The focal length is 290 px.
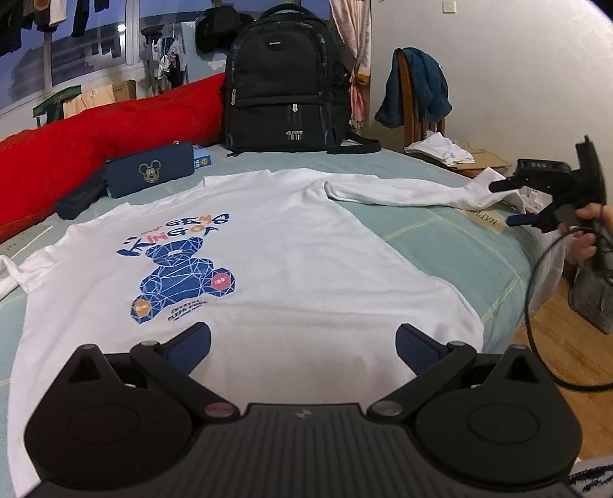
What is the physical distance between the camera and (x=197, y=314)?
21.8 cm

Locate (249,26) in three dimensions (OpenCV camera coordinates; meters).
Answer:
(-0.149, -0.640, 0.585)

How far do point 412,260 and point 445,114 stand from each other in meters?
1.24

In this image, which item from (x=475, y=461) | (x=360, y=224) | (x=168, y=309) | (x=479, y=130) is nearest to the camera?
(x=475, y=461)

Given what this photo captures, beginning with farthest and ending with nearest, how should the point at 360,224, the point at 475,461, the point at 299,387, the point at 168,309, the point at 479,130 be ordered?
the point at 479,130 → the point at 360,224 → the point at 168,309 → the point at 299,387 → the point at 475,461

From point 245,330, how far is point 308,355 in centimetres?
5.2

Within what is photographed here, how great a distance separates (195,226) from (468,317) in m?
0.32

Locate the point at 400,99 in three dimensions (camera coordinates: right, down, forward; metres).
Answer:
(0.441, -0.728, 1.112)

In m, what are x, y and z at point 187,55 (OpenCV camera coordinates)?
(-0.737, -1.282, 1.357)

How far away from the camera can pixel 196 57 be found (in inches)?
55.19

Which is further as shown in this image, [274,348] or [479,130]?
[479,130]

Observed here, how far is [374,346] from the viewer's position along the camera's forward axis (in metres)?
0.20

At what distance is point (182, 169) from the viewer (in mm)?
556

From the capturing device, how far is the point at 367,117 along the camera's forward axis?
191.6 cm

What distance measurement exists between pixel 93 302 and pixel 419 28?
1.97 meters

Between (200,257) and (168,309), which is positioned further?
(200,257)

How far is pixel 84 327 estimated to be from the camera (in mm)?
196

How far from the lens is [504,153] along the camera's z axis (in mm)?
1160

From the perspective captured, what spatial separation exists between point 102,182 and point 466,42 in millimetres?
1761

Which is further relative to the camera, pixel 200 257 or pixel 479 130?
pixel 479 130

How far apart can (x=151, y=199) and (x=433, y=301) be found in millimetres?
481

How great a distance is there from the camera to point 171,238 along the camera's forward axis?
0.32 metres

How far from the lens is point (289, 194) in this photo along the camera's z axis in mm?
407
